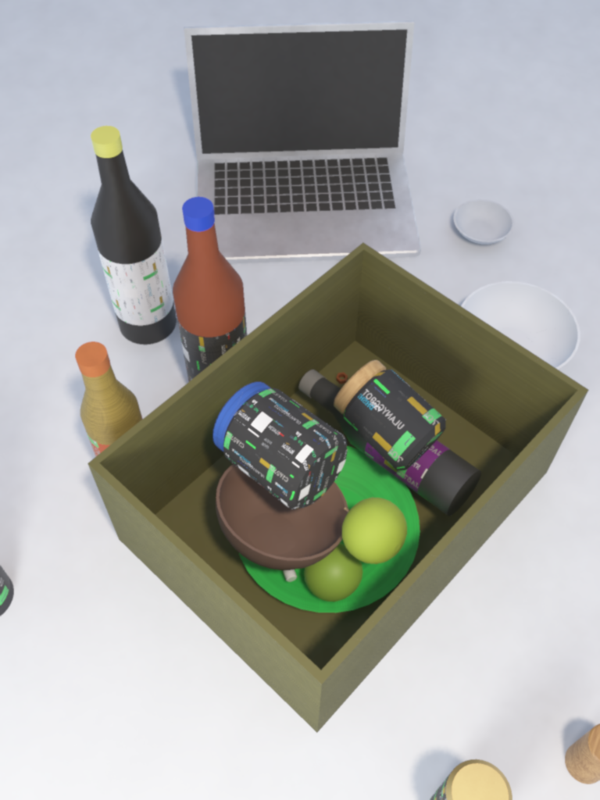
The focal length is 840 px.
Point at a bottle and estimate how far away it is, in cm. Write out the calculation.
Location: (206, 293)
Opposite edges: (173, 292), (241, 280)
Size in pixels = sqrt((241 - 173)^2 + (292 - 280)^2) = 69 px
True size: about 7.3 cm
Depth = focal length * true size / size in pixels = 840 * 7.3 / 69 = 88.9 cm
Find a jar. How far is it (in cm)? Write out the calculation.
Location: (389, 415)
Opposite edges: (351, 377), (427, 450)
Size in pixels = sqrt((427 - 351)^2 + (450 - 377)^2) = 105 px
True size: about 10.7 cm
Depth = focal length * true size / size in pixels = 840 * 10.7 / 105 = 85.6 cm
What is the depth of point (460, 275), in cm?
115.8
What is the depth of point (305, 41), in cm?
116.1
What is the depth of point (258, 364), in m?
0.921
